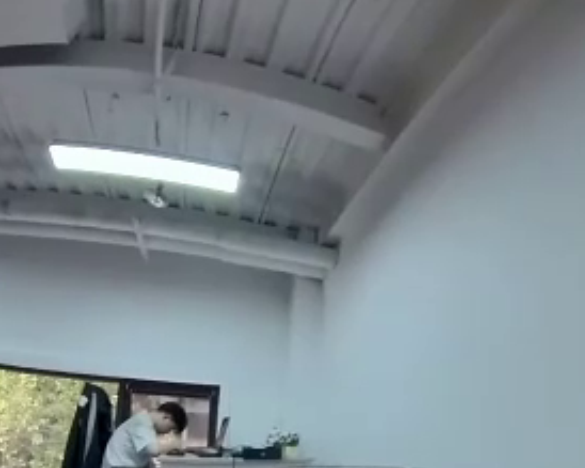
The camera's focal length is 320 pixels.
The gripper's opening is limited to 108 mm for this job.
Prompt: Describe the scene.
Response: The view is tilted up toward the ceiling and pale walls of a room, with exposed beams and a lit rectangular light. At the bottom, a person with dark hair and a light top leans over a desk near a window. A dark garment hangs beside them, and a laptop and a plant are on the desk.

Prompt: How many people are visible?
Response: One person is visible.

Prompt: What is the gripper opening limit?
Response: 108 mm

Prompt: Quick check: how far is the spot at pixel (112, 116) from the spot at pixel (139, 263) in m? Tell me briefly.
Response: Somewhere around 1.40 metres.

Prompt: Tell me the distance from the camera to the desk at (203, 464). In m, please. Tell me briefly.
Response: 1.52 metres from the camera.

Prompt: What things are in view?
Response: A ceiling light, beams, pale walls, a window, a dark hanging garment, a person, a desk, a laptop and a plant.

